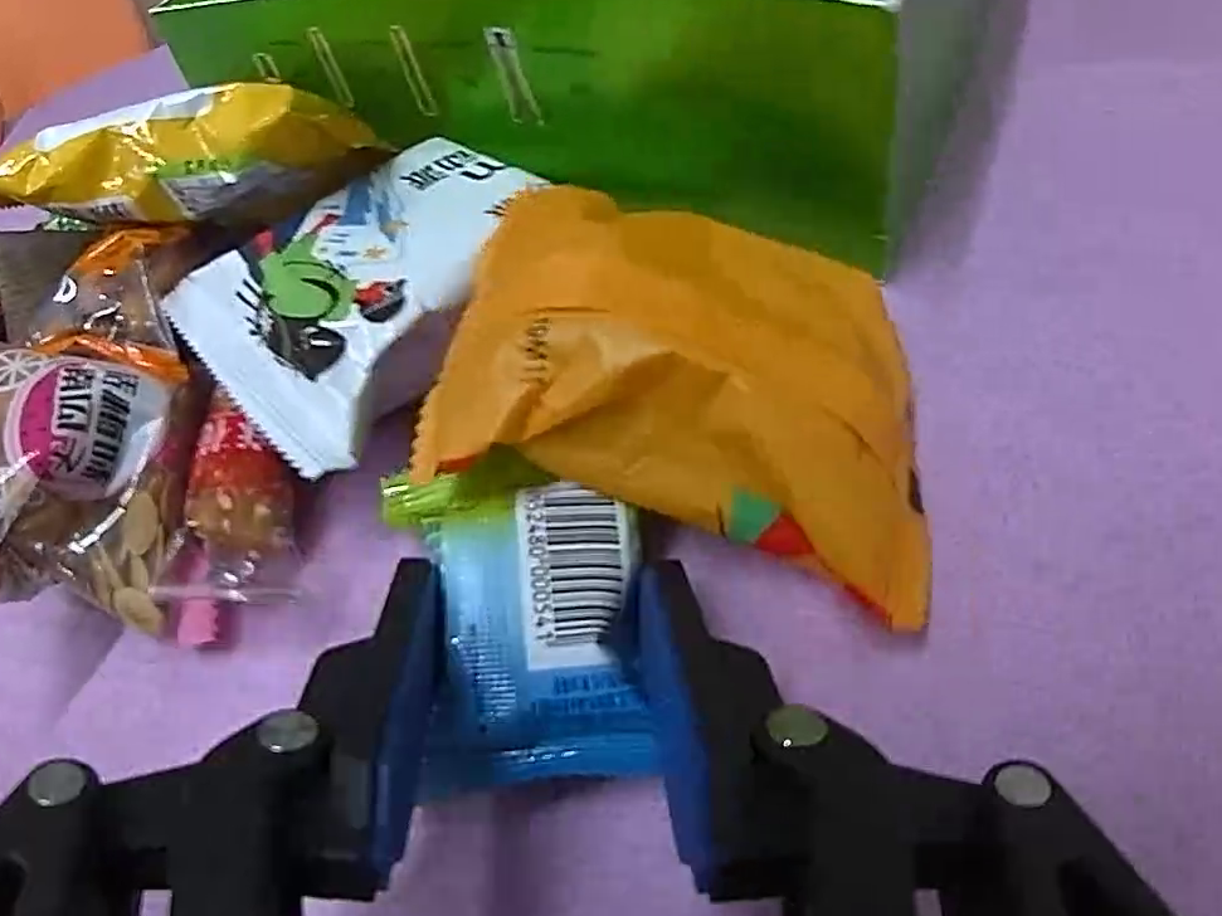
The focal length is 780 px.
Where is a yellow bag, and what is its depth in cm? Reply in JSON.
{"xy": [699, 371], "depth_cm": 11.3}
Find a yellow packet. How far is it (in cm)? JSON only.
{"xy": [244, 155], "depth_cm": 15.2}
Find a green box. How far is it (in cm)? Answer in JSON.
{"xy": [734, 19], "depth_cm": 13.1}
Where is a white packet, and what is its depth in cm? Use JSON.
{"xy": [329, 320], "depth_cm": 14.4}
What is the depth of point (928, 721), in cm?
10.1
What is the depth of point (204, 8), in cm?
22.7
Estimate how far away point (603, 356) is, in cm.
11.4
